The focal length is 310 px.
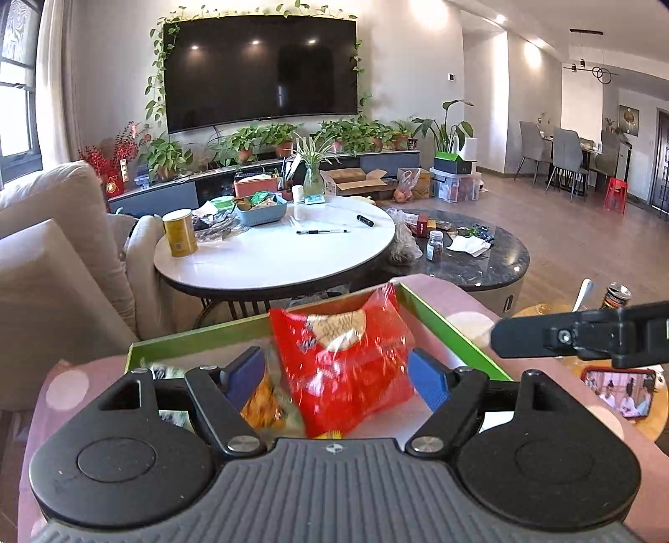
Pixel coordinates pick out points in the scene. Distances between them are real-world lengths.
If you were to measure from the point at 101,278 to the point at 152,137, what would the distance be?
196.1 cm

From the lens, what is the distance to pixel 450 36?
2.43 metres

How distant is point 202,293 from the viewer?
2.159 feet

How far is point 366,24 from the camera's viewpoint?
2086mm

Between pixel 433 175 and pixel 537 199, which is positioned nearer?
pixel 433 175

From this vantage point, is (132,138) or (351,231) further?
(132,138)

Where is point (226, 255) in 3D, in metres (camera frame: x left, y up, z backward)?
(0.281, 0.065, -0.788)

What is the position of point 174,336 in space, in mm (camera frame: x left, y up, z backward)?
(138, -49, -246)

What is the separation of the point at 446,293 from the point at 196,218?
826 mm

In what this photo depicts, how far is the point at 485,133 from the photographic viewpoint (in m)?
3.50

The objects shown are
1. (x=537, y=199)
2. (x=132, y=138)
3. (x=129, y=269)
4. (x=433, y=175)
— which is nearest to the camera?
(x=129, y=269)

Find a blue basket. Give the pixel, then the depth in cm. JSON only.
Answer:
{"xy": [261, 211], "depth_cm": 94.8}

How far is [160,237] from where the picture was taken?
36.91 inches

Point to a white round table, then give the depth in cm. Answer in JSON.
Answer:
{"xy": [268, 259], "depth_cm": 75.2}

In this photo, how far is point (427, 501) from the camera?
0.139 ft

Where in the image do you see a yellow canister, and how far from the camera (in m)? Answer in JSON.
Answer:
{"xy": [180, 232], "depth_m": 0.775}

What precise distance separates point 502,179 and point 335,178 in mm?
2659

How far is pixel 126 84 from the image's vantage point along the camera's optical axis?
1.55 metres

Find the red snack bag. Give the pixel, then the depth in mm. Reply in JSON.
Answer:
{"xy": [347, 368], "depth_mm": 233}

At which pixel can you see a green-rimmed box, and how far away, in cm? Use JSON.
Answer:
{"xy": [452, 330], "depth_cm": 24.7}

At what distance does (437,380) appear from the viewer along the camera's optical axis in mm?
107

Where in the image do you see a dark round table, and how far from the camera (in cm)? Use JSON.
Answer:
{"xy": [481, 259], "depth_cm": 89.0}

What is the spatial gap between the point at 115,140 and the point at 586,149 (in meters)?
5.12
